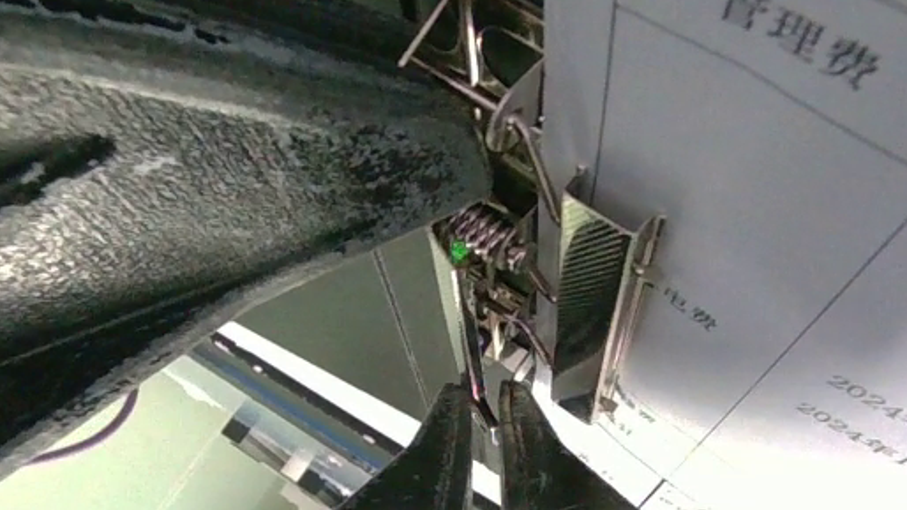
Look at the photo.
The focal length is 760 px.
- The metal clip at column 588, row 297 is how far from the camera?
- Around 0.096 m.
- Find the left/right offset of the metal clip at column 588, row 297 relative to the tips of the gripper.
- Right 0.013 m.
